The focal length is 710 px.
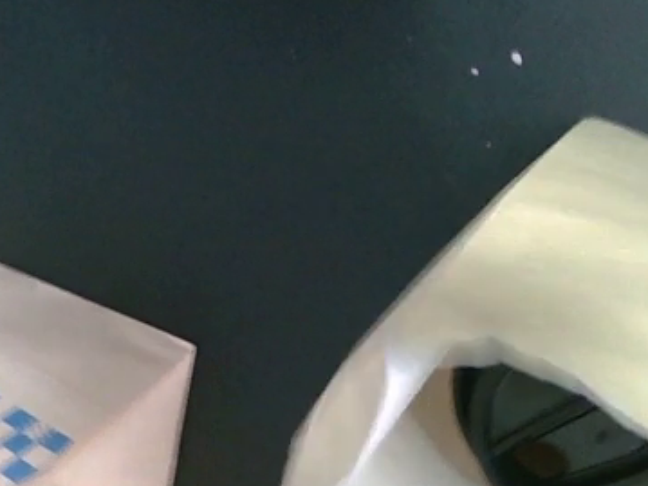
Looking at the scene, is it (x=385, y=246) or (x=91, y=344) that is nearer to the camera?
(x=385, y=246)

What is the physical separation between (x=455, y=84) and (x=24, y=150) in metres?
0.256

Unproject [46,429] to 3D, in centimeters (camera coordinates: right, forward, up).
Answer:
(-12.6, 30.4, -8.4)

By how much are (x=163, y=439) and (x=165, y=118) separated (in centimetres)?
18.1

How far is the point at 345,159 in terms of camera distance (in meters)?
0.343

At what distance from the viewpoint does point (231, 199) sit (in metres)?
0.369

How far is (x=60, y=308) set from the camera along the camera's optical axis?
401 mm

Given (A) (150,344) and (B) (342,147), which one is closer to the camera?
(B) (342,147)

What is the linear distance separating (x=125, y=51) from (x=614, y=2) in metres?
0.234

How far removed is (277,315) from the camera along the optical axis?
37.0 cm

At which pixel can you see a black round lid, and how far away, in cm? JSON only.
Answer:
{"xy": [598, 461], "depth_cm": 19.5}

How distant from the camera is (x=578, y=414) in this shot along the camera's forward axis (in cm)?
19.4

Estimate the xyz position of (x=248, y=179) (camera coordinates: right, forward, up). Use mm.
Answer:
(-39, 364, 32)

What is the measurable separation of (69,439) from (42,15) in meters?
0.239

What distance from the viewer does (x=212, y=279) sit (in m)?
0.381

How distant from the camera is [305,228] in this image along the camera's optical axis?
356 mm

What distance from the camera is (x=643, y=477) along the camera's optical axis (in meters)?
0.189

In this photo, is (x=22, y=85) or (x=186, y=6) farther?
(x=22, y=85)
